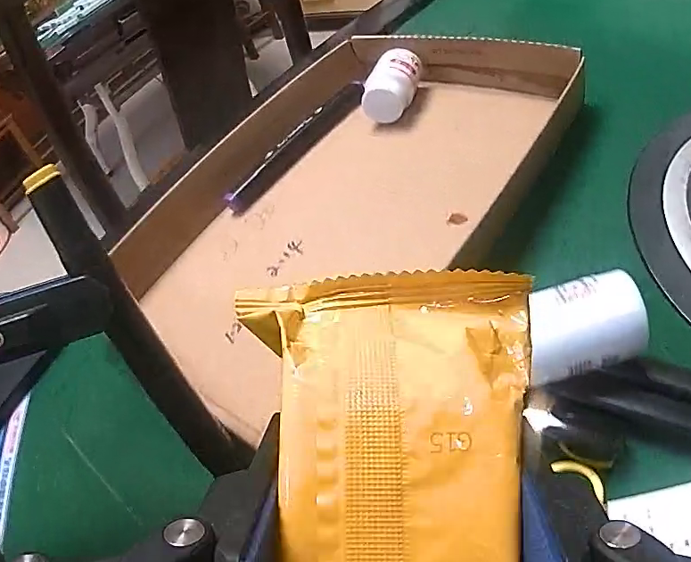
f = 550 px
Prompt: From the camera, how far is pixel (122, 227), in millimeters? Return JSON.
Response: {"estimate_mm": 415}

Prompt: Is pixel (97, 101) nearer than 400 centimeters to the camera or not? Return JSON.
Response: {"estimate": true}

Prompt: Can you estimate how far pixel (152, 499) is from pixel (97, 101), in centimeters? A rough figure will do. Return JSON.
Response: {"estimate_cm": 218}

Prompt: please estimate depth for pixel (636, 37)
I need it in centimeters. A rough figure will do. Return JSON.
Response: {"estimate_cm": 38}

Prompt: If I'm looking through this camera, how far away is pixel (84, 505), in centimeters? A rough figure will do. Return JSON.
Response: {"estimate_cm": 25}

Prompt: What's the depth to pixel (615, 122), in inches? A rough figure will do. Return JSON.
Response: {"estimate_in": 13}

